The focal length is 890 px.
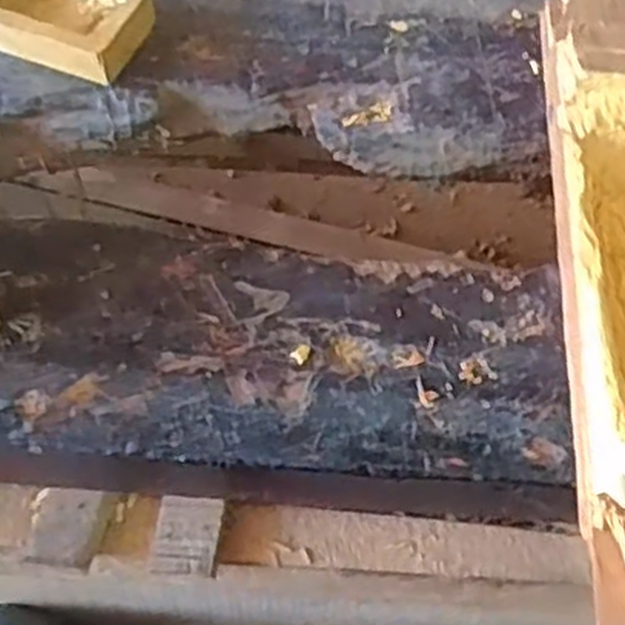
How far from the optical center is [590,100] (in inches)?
20.56

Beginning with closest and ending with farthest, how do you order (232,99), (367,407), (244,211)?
(367,407)
(232,99)
(244,211)

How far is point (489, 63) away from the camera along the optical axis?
0.588 m

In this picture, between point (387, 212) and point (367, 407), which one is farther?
point (387, 212)

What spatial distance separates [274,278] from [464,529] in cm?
17.5

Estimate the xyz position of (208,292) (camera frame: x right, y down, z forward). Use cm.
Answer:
(-5.7, -1.1, 49.0)

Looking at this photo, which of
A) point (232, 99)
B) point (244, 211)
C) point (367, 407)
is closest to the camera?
point (367, 407)

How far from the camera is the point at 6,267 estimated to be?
499 millimetres

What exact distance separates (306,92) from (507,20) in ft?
0.498

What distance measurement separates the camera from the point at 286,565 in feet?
1.572

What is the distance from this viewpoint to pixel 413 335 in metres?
0.477

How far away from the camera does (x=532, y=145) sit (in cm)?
56.7

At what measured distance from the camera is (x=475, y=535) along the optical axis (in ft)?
1.603

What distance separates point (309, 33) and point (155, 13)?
10.2cm

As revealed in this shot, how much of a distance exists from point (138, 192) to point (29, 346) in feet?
1.743

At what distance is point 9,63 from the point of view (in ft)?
1.897

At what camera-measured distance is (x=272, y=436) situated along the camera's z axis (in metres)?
0.448

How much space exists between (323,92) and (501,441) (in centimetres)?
26.5

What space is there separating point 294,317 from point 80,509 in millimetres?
154

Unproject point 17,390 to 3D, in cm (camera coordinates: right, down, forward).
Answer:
(-15.0, 4.0, 46.1)

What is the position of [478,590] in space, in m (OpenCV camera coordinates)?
(0.092, 0.154, 0.487)

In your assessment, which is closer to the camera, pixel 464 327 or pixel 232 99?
pixel 464 327

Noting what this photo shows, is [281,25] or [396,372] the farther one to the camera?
[281,25]
